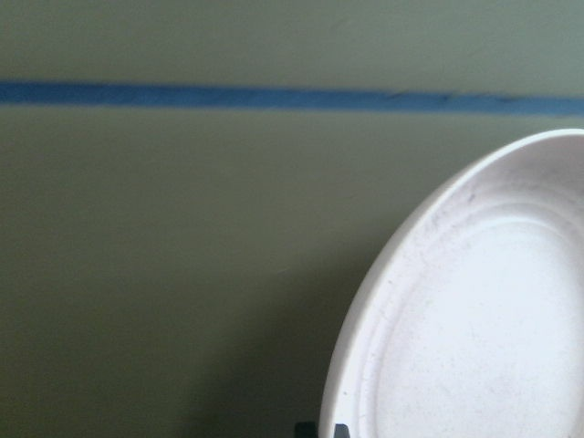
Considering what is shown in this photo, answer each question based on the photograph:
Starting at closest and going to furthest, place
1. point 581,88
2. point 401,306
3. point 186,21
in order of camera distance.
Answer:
1. point 401,306
2. point 186,21
3. point 581,88

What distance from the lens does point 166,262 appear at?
0.672 ft

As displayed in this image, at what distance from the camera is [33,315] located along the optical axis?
7.68 inches

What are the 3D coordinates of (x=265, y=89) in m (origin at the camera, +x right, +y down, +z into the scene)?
(-0.014, -0.066, 0.214)

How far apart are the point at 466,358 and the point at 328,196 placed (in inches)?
3.97

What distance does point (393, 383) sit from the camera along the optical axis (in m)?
0.18

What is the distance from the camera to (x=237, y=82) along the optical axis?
0.693 ft

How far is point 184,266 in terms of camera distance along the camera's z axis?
206 mm

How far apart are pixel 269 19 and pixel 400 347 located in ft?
0.55

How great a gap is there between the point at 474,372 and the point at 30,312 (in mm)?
206

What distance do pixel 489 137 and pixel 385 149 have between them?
0.07m

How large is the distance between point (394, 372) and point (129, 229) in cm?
13.8

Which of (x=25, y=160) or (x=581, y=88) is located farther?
(x=581, y=88)

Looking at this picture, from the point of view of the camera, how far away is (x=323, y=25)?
21.8 centimetres

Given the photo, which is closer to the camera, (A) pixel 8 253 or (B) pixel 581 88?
(A) pixel 8 253

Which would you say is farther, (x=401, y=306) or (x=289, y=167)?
(x=289, y=167)

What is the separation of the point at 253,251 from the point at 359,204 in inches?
2.41

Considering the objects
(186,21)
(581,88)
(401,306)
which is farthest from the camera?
(581,88)

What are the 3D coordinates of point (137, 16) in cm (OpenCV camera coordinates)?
(-7.4, -9.7, 20.2)

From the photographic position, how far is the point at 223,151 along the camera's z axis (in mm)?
211

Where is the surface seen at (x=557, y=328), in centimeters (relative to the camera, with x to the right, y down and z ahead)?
(13.3, 5.4, 21.2)

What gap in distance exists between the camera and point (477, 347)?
196 mm

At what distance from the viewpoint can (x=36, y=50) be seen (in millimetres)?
195
